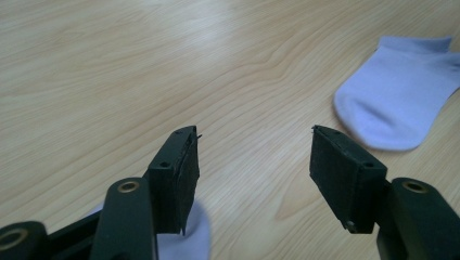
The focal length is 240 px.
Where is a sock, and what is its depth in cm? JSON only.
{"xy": [392, 96], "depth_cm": 22.6}
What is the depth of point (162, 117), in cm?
21.0
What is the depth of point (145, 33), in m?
0.27
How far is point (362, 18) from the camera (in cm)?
29.6
